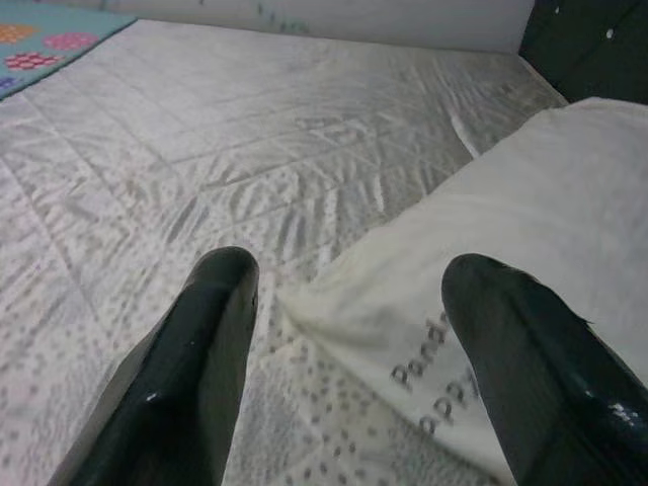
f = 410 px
How much more distant than the spot at pixel (427,355) is the spot at pixel (473,151)? I need it in centimetres. Use a full sentence. -> The extra depth of the spot at pixel (473,151) over the spot at pixel (427,355) is 45.7 centimeters.
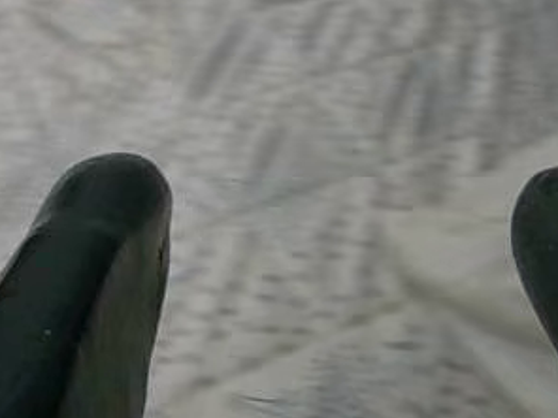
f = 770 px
How much more distant than the spot at pixel (255,383) is the spot at pixel (55,144)? I need it in centimetres. Use a full sentence. -> The extra depth of the spot at pixel (55,144) over the spot at pixel (255,383) is 11.1 centimeters.
